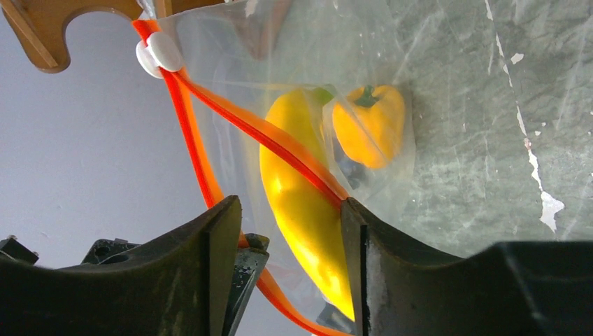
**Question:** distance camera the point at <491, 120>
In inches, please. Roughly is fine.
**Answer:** 10 inches

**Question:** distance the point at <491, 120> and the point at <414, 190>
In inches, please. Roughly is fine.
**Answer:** 6 inches

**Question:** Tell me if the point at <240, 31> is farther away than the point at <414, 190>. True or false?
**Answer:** true

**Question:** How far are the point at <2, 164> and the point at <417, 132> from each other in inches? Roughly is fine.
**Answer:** 25 inches

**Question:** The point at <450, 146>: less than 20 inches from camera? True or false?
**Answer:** true

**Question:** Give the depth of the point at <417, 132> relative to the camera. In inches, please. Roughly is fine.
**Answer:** 13 inches

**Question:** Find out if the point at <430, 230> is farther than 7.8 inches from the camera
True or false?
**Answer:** true

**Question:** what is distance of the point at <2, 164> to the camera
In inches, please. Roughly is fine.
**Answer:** 19 inches

